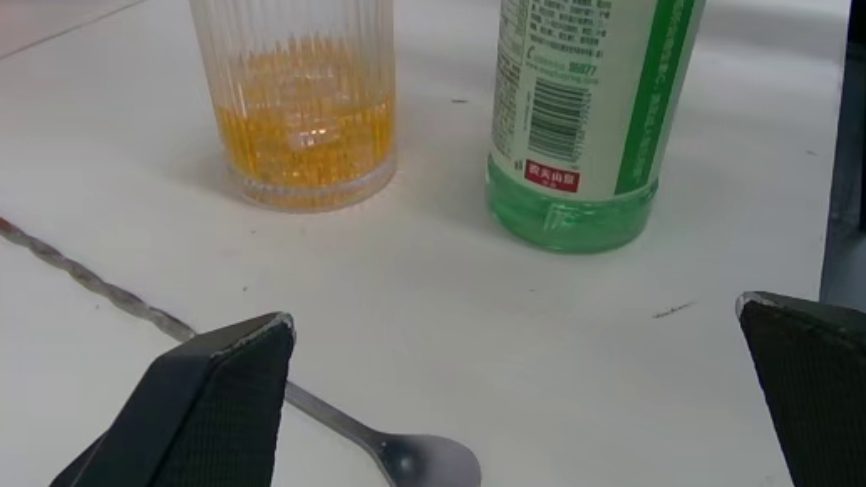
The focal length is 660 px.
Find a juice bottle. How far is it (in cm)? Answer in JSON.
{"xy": [605, 46], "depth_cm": 18.4}
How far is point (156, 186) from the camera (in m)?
0.257
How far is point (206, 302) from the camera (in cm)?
21.0
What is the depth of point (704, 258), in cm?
22.8
